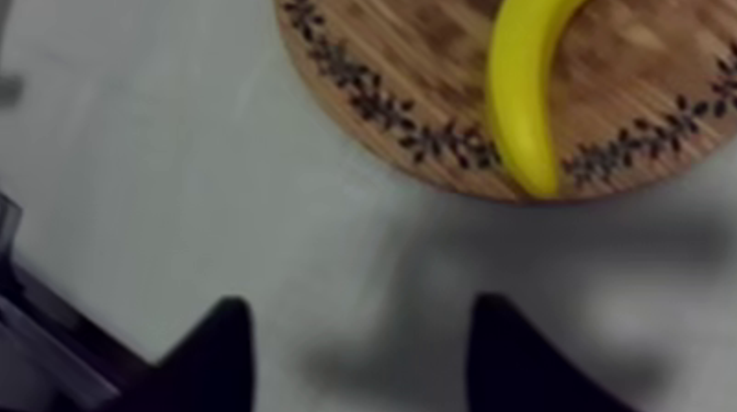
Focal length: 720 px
Which is at a greater distance from the camera, point (x=206, y=2) or the wooden board at (x=706, y=41)?
Options: point (x=206, y=2) | the wooden board at (x=706, y=41)
=> point (x=206, y=2)
What's the range from the camera to the banana at (x=539, y=41)?
Options: 16.7 centimetres | 8.9 centimetres | 31.3 centimetres | 58.6 centimetres
=> 31.3 centimetres
What distance separates point (x=379, y=67) from the camera?
Options: 36.8 centimetres | 76.4 centimetres
=> 36.8 centimetres
Need the closer of point (x=45, y=374) and point (x=559, y=256) to the camera.
Options: point (x=45, y=374) | point (x=559, y=256)
=> point (x=559, y=256)
distance camera point (x=702, y=390)
Options: 30.4 centimetres | 58.0 centimetres
=> 30.4 centimetres
